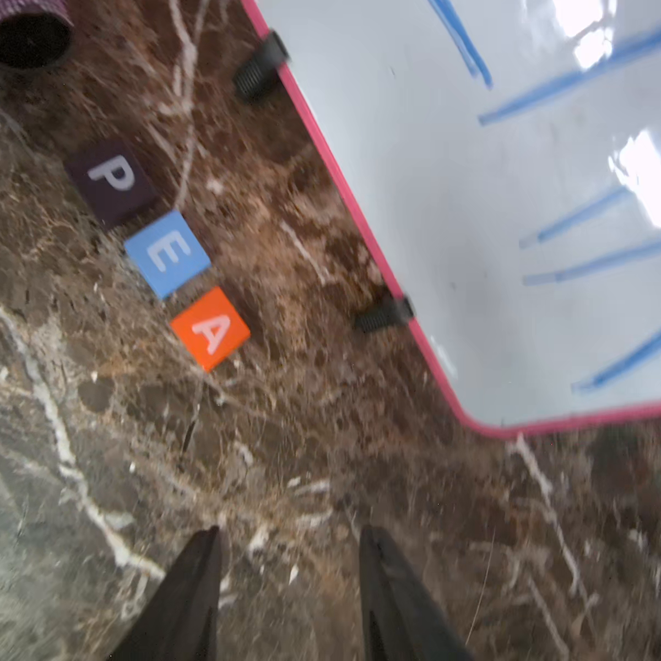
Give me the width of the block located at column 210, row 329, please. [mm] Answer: 30
